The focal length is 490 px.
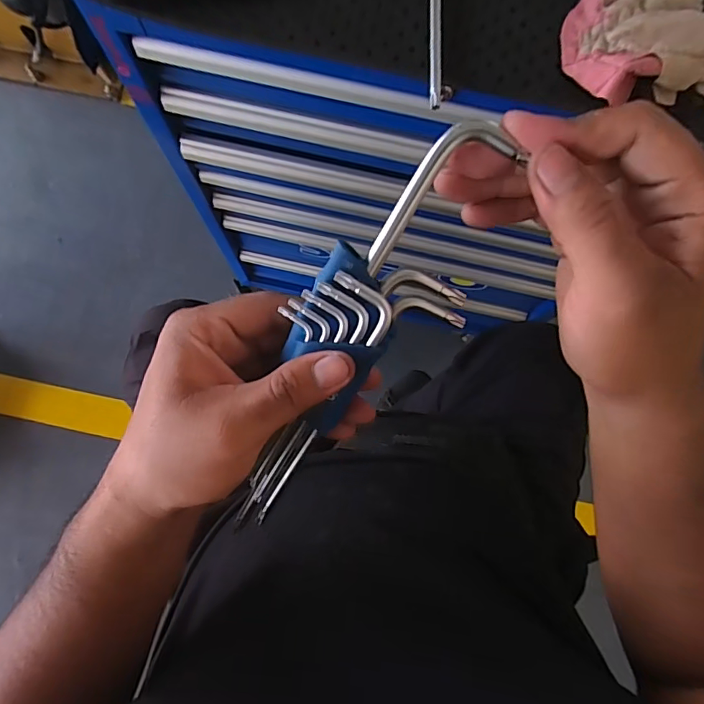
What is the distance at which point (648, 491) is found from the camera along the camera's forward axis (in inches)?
9.38

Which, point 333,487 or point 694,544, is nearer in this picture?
point 694,544

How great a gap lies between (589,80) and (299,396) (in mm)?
381

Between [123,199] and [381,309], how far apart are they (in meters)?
1.532

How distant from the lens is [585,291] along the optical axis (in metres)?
0.186

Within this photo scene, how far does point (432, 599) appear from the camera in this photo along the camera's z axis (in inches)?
10.87

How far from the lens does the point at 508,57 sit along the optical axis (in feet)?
1.452

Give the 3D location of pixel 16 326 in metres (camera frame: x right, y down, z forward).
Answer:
(-0.982, -0.072, 1.430)

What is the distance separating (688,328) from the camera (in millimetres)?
195

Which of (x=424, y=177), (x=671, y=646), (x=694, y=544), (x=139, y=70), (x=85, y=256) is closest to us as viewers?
(x=424, y=177)

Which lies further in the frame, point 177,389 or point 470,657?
point 470,657

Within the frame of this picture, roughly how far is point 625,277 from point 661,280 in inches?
0.51

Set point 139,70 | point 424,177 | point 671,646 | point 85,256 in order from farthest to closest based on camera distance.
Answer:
point 85,256, point 139,70, point 671,646, point 424,177

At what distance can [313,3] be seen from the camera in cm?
44.4

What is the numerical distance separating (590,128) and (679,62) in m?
0.315

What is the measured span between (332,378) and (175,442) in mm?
73

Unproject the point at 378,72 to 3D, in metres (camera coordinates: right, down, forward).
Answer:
(0.023, -0.241, 0.441)

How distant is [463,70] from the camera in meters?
0.440

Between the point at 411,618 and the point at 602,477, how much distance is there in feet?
0.424

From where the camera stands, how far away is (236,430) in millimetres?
206

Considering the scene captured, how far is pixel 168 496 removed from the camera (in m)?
0.221

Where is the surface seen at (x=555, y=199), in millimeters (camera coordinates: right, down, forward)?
(74, -55, 183)
